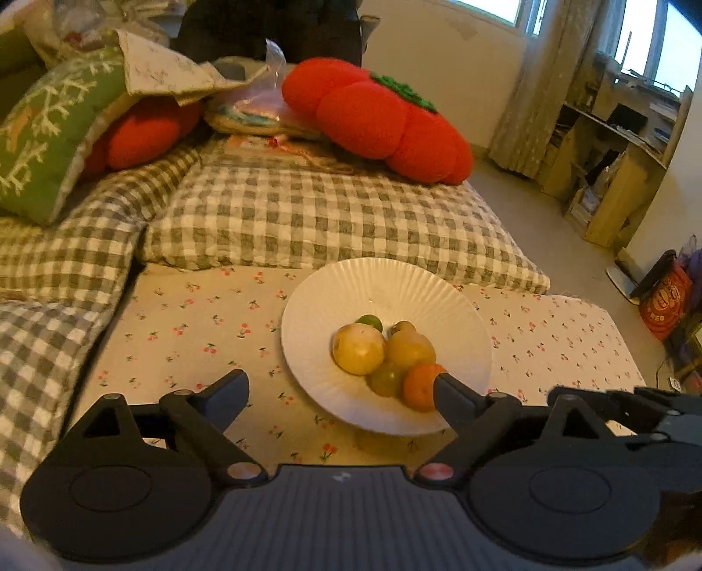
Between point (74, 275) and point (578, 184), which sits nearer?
point (74, 275)

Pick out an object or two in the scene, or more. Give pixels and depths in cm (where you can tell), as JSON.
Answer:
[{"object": "green cushion", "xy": [44, 141]}, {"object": "white ribbed plate", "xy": [395, 281], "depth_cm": 37.4}, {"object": "grey checked pillow", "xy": [334, 220], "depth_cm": 40.0}, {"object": "pale yellow round fruit", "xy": [359, 349], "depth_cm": 28.4}, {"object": "yellow pear-like fruit", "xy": [408, 347], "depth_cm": 28.6}, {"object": "greenish fruit", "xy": [386, 379], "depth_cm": 27.6}]

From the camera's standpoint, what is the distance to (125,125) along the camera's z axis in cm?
37.2

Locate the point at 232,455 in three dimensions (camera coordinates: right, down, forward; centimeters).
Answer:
(-2.4, 3.5, 6.6)

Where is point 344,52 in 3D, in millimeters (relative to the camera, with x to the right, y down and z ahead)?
(12, -754, 783)

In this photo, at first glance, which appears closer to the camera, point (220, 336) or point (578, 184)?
point (220, 336)

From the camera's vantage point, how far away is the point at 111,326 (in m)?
0.302

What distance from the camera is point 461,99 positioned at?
1872 millimetres

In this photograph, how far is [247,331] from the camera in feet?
1.099

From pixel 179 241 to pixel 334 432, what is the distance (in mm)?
279

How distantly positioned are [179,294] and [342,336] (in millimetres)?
202

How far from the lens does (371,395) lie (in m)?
0.282

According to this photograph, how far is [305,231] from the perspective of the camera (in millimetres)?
391

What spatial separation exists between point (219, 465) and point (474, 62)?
8.190 ft

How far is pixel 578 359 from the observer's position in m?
0.383

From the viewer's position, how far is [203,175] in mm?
424

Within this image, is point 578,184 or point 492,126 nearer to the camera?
point 578,184

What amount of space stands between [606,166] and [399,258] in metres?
1.795
